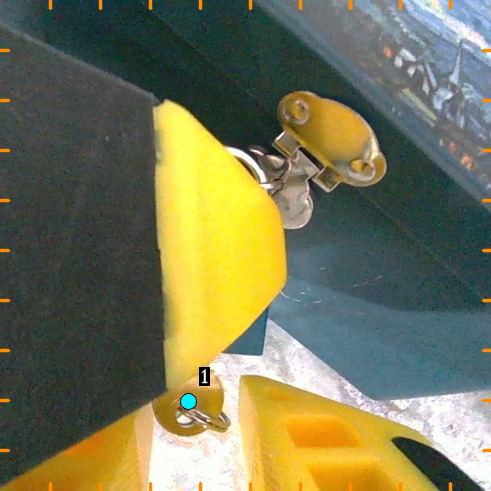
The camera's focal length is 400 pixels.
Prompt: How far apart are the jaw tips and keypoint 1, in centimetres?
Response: 1.5

